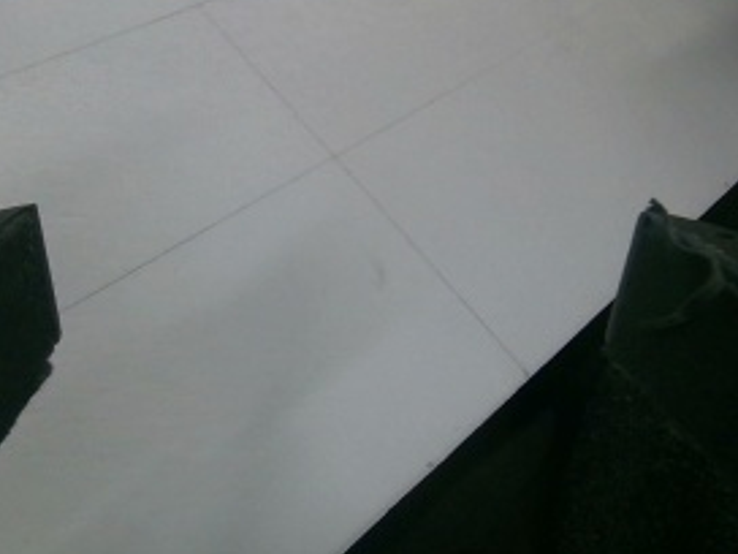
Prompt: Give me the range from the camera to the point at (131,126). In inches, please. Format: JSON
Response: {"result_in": 8.2}

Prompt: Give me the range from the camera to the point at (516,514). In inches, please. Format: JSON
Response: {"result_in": 8.1}

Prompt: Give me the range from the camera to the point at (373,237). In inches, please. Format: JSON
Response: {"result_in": 8.6}

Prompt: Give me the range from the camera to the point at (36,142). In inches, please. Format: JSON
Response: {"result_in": 7.6}

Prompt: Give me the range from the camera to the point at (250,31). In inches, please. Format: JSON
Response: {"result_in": 9.7}

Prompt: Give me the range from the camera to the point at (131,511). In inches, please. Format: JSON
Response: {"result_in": 6.0}

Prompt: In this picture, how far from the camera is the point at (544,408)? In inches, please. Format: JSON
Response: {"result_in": 9.0}

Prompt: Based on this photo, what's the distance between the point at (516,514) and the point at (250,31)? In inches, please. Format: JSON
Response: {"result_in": 8.4}

